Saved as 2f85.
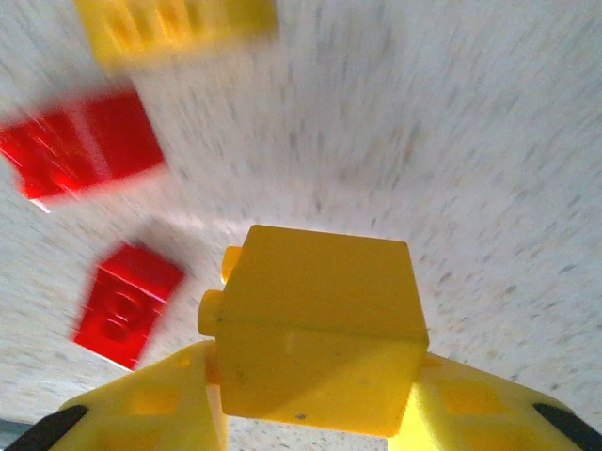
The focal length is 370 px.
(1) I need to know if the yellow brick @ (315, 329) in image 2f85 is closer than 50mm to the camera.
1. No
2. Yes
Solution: 1. No
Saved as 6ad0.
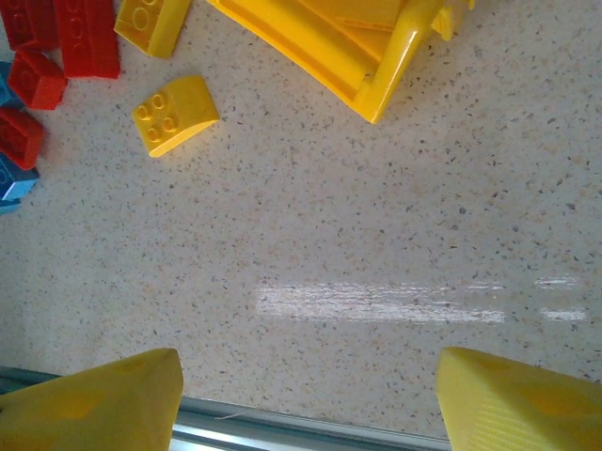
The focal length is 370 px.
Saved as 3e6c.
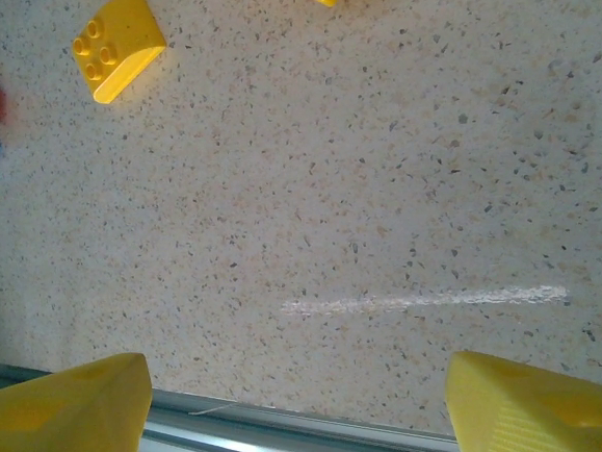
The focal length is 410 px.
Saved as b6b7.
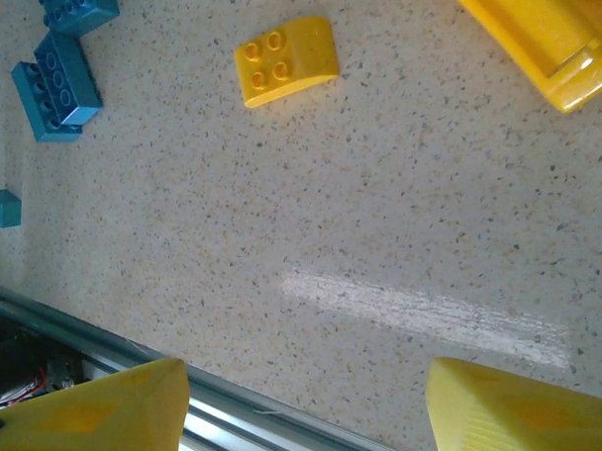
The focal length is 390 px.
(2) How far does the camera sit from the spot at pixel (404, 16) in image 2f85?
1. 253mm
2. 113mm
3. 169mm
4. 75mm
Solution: 2. 113mm
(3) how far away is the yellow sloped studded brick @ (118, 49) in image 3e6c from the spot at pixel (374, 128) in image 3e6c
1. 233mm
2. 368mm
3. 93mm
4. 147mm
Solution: 4. 147mm
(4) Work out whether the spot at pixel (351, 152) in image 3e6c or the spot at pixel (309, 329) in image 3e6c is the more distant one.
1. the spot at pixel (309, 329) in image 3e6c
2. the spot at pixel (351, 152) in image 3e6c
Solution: 1. the spot at pixel (309, 329) in image 3e6c
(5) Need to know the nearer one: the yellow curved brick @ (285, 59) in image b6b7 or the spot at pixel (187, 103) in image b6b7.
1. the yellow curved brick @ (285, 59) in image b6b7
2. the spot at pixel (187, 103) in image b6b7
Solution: 1. the yellow curved brick @ (285, 59) in image b6b7
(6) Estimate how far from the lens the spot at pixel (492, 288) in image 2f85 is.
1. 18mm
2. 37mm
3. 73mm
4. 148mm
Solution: 4. 148mm
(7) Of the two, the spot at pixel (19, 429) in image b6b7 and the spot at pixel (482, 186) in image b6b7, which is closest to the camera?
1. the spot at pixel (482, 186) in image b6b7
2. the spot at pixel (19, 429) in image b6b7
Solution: 2. the spot at pixel (19, 429) in image b6b7
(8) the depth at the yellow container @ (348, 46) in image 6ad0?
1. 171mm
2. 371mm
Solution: 1. 171mm
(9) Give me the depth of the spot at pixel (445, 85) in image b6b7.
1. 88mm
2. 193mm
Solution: 2. 193mm
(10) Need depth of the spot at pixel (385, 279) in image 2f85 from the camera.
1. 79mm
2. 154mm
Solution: 1. 79mm
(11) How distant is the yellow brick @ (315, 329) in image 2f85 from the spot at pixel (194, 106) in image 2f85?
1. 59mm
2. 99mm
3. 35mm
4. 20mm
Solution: 2. 99mm
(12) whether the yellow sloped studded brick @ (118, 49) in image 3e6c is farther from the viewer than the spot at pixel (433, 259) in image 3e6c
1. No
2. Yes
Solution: 2. Yes
